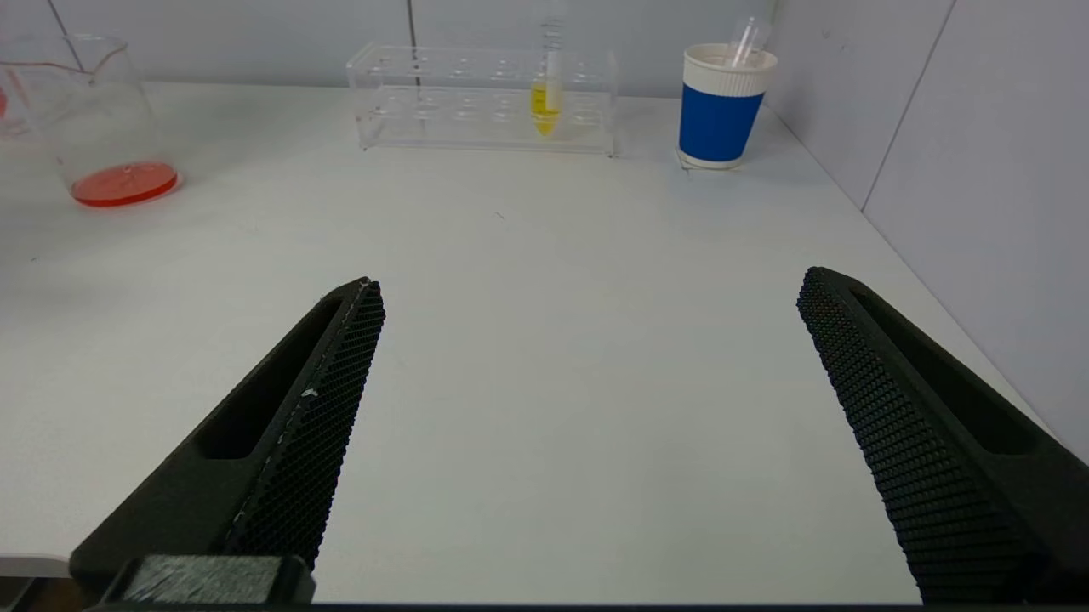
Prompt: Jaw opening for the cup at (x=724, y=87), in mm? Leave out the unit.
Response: 64

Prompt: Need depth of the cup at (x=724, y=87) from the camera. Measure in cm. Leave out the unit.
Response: 45.0

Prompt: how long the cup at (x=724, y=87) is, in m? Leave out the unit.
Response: 0.090

